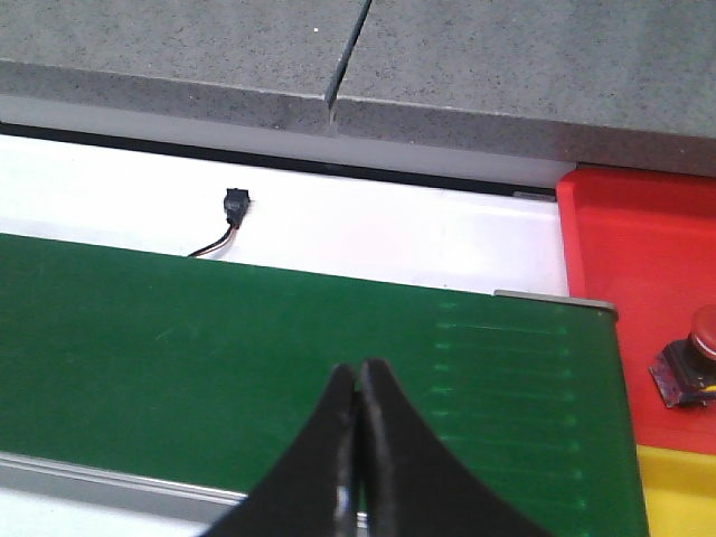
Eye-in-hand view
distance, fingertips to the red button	31.3 cm
